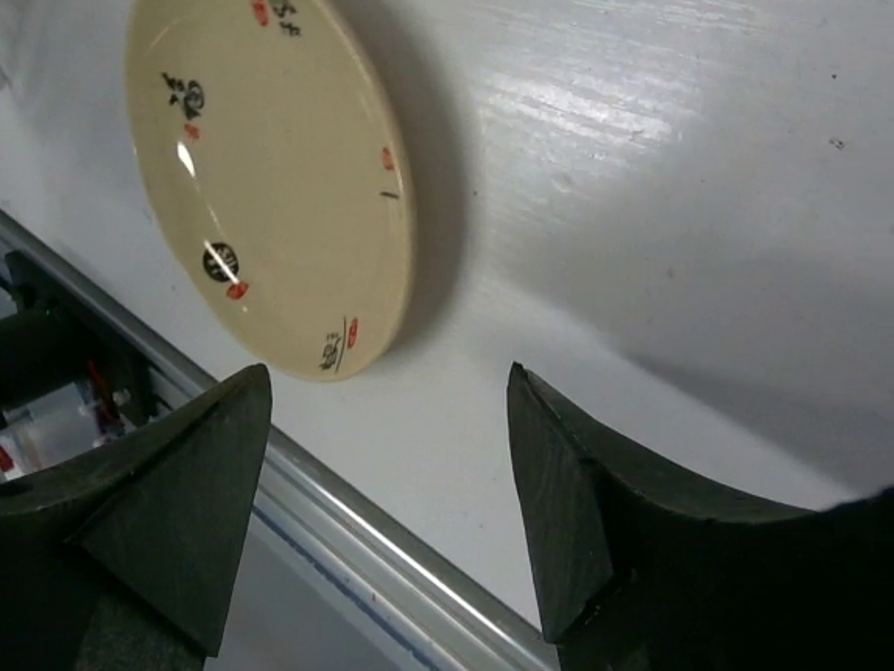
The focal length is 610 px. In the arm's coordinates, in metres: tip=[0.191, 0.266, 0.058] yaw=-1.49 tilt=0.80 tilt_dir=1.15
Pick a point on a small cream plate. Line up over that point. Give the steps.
Small cream plate: pixel (276, 173)
Spot straight below the gripper: (499, 310)
Error right in the image: about -0.098 m
Error up in the image: about 0.021 m
Image right, in the arm's axes = (cos(yaw), sin(yaw)) = (cos(-1.49), sin(-1.49)) = (0.081, -0.997)
Image up, in the arm's axes = (-sin(yaw), cos(yaw)) = (0.997, 0.081)
Move = error right * image right + error up * image up = -0.098 * (0.081, -0.997) + 0.021 * (0.997, 0.081) = (0.013, 0.099) m
New position = tip + move = (0.191, 0.266) + (0.013, 0.099) = (0.204, 0.365) m
Length of the move = sqrt(0.013^2 + 0.099^2) = 0.100 m
Already lined up (within 0.02 m)? 0.100 >= 0.02, so no
